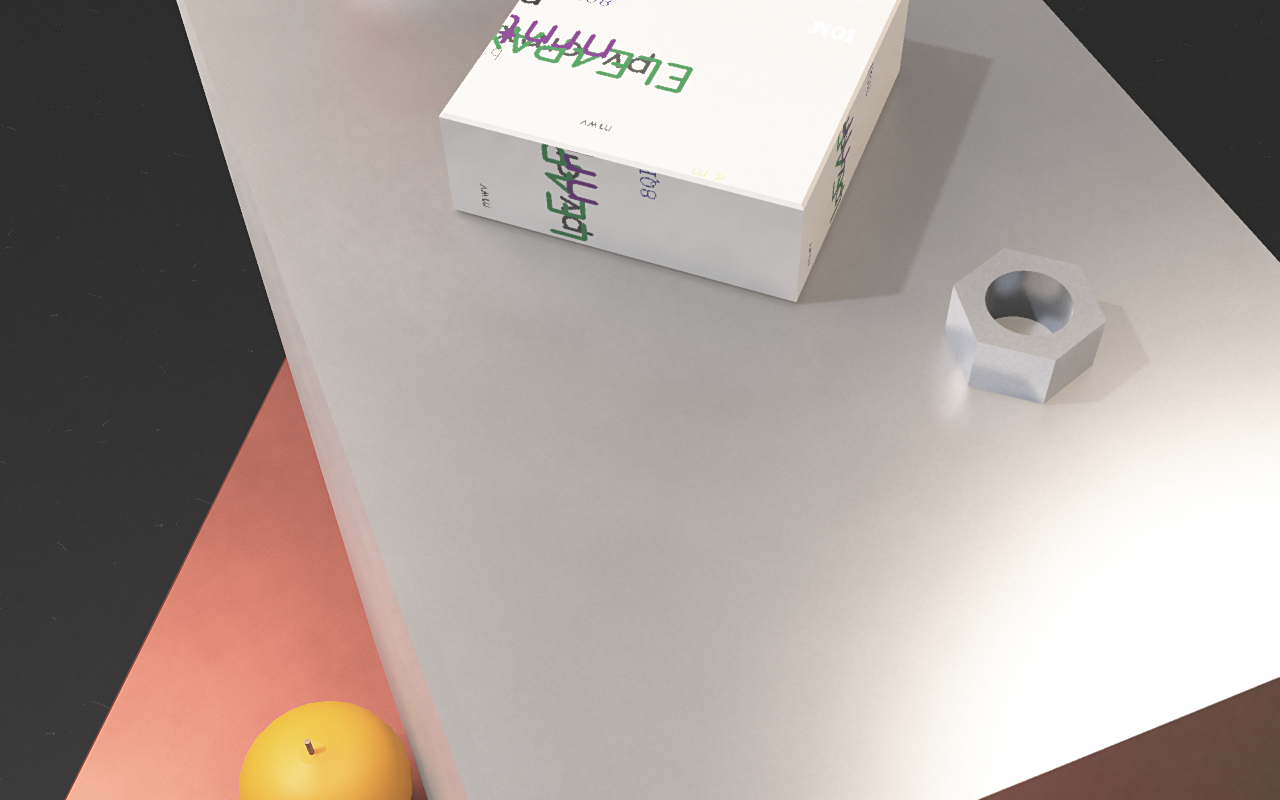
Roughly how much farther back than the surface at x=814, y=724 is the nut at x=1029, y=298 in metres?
0.050 m
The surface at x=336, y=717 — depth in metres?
0.671 m
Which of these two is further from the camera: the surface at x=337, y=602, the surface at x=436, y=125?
the surface at x=337, y=602
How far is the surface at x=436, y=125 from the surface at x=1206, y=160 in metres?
1.811 m
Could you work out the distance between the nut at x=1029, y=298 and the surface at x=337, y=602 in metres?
0.529 m
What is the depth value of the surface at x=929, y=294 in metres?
0.326 m
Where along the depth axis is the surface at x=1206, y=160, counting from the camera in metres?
1.990 m
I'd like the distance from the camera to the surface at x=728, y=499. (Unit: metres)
0.296 m
